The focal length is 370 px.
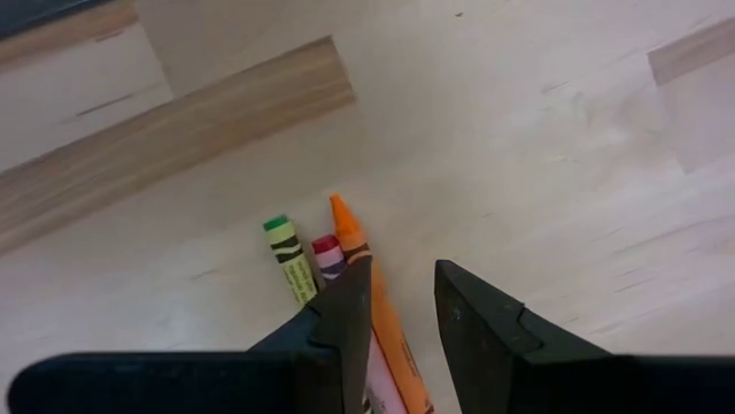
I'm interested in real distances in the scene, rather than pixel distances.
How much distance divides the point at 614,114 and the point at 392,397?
4.78 inches

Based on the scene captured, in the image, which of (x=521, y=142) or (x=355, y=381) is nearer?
(x=355, y=381)

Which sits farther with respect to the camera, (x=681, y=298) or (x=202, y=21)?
(x=681, y=298)

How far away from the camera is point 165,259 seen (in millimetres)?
121

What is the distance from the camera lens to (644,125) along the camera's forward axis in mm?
126

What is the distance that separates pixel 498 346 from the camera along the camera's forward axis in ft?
0.21

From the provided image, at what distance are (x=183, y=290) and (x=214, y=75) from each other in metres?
0.07

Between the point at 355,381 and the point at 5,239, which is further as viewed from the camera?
the point at 5,239

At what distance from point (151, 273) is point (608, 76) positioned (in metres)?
0.17

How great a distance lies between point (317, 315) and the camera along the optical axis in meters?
0.07

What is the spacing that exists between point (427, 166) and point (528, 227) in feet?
0.14

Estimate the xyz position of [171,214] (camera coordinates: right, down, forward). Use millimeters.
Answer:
(-64, 1, 119)

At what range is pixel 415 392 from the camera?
0.12m

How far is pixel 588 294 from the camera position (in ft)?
0.43

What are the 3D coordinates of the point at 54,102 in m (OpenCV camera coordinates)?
(-0.098, -0.033, 0.114)

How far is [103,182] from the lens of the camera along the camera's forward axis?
0.12 metres

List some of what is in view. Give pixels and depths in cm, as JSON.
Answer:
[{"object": "orange crayon", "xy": [391, 335], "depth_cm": 12.1}]

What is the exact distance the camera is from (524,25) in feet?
0.39
